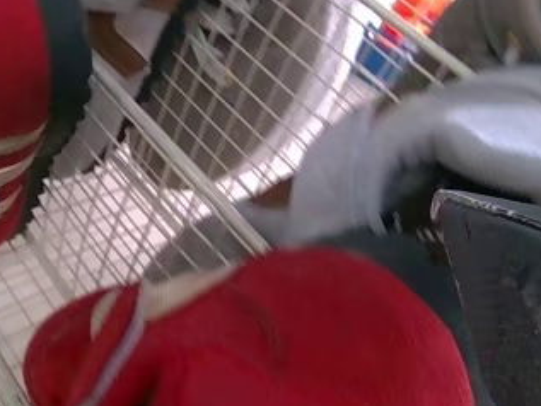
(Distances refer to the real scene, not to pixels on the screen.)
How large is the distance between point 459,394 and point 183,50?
19.1 cm

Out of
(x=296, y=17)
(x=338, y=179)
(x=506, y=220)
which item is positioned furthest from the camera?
(x=296, y=17)

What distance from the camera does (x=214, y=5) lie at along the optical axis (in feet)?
0.833

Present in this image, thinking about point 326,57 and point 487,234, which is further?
point 326,57

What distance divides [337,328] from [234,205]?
0.084 metres

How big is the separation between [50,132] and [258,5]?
10.8 centimetres

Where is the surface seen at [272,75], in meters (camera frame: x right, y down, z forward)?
(0.000, -0.051, 0.270)

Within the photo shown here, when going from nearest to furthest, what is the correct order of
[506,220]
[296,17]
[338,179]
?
1. [506,220]
2. [338,179]
3. [296,17]

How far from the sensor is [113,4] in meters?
0.203

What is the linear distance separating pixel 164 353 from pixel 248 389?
0.016 m

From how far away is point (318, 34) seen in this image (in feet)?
0.832

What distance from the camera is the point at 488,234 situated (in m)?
0.094

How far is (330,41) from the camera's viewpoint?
0.860ft

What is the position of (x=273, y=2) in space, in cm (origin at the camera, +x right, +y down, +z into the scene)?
(0.1, -7.6, 25.3)

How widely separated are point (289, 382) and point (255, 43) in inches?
7.36

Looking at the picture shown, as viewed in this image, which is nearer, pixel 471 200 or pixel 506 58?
pixel 471 200

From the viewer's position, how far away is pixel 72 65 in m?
0.173

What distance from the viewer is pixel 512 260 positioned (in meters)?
0.087

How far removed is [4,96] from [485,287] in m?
0.125

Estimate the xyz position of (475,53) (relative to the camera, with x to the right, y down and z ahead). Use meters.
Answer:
(0.059, -0.044, 0.205)

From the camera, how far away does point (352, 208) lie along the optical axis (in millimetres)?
147

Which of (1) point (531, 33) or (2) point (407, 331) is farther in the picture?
(1) point (531, 33)

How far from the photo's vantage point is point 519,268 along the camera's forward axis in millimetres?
86
